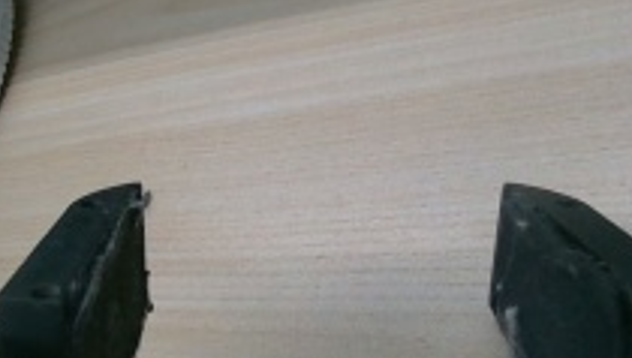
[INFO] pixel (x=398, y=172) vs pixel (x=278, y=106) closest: Pixel (x=398, y=172).
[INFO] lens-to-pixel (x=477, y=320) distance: 11.6cm.
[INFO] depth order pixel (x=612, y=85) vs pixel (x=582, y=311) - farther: Pixel (x=612, y=85).
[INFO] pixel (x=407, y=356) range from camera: 11.8cm.
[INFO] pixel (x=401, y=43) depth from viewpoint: 16.0cm.
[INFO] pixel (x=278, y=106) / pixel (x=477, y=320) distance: 7.7cm.
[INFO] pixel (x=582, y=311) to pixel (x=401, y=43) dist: 9.8cm.
